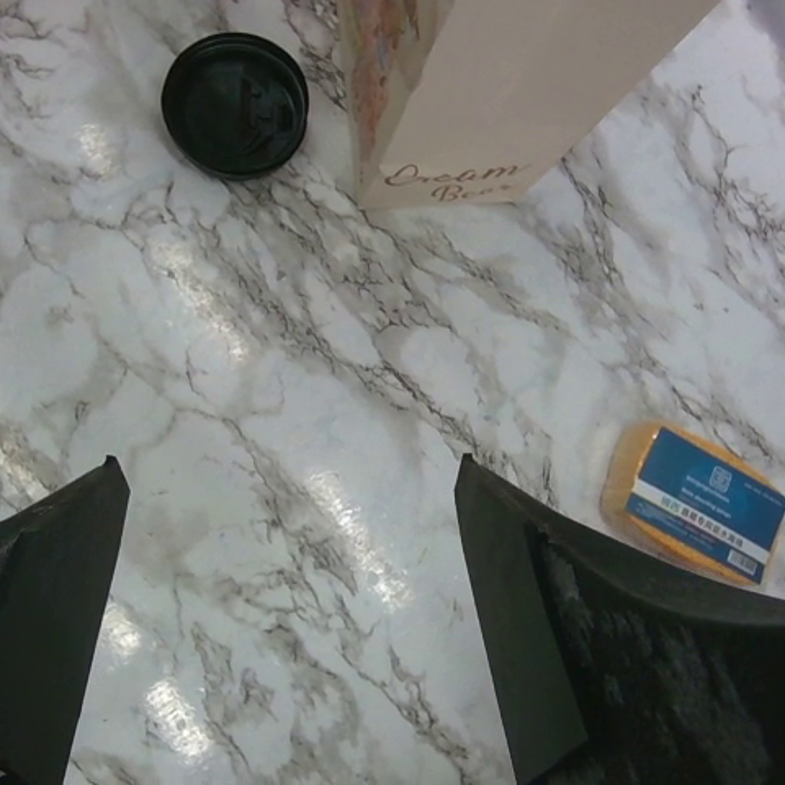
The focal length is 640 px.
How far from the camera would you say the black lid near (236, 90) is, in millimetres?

414 mm

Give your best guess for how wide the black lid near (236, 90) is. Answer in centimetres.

9.1 cm

